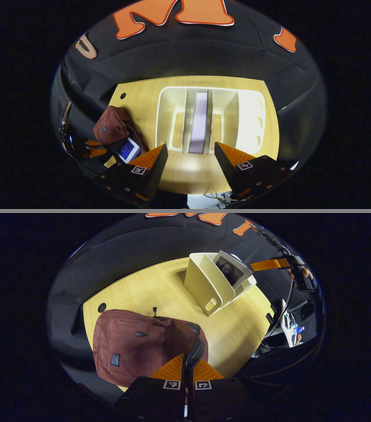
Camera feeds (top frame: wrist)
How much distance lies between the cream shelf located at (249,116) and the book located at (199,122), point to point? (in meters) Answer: 0.171 m.
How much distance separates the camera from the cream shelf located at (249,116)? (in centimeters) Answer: 23.2 cm.
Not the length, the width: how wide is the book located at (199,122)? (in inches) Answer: 1.1 in.
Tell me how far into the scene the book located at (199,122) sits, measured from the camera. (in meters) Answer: 0.181 m.
